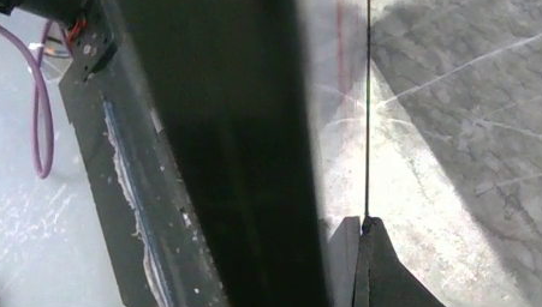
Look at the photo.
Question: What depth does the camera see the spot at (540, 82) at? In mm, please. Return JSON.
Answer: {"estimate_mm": 259}

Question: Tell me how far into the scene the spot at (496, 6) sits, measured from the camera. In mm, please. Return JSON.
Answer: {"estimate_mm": 284}

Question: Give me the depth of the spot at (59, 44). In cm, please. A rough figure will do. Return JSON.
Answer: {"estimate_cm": 66}

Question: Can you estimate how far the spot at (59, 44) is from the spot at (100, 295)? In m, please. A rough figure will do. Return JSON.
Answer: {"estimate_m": 0.31}

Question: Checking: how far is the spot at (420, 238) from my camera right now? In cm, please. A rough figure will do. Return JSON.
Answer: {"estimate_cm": 29}

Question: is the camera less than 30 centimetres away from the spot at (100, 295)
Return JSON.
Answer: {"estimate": false}

